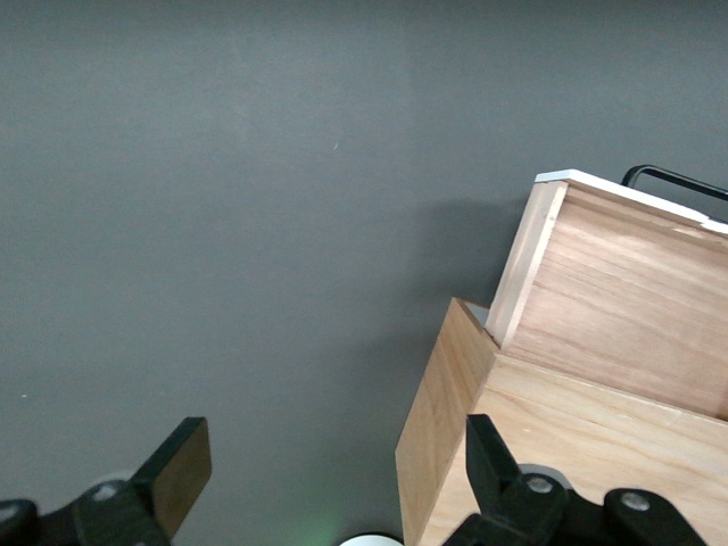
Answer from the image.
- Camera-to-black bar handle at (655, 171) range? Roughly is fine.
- about 17 in
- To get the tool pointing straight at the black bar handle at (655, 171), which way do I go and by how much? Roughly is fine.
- 12 in right, 6 in up
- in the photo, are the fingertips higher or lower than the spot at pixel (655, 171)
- lower
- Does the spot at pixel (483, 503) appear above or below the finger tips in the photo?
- below
